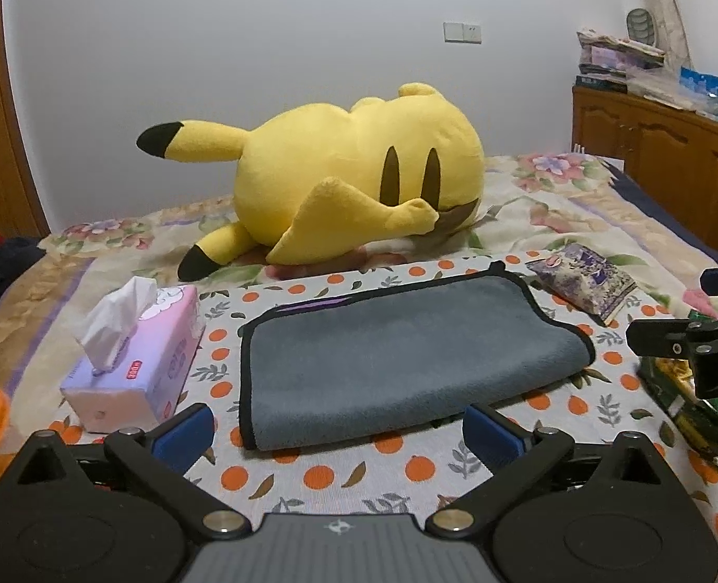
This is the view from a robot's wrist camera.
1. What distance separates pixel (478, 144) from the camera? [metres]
0.529m
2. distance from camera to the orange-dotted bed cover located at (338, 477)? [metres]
0.240m
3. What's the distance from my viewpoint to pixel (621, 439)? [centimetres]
8.1cm
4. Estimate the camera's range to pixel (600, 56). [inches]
49.2in
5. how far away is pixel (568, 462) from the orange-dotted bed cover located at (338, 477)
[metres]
0.189m
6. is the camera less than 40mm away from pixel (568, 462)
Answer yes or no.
no
